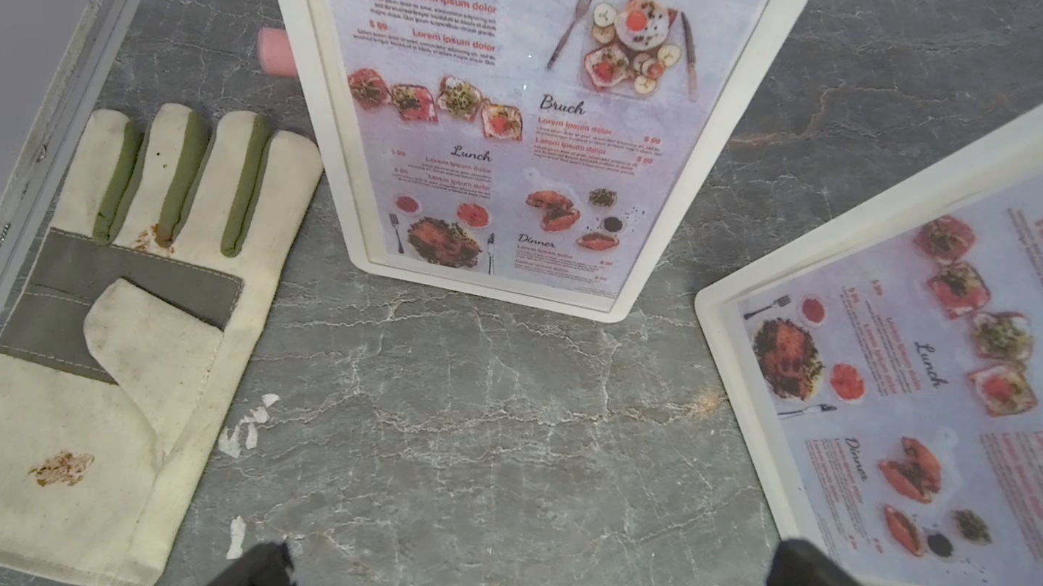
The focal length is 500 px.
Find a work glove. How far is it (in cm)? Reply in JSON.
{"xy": [114, 329], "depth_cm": 28.1}
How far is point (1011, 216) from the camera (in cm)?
16.7
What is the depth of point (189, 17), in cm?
34.6
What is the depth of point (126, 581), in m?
0.25
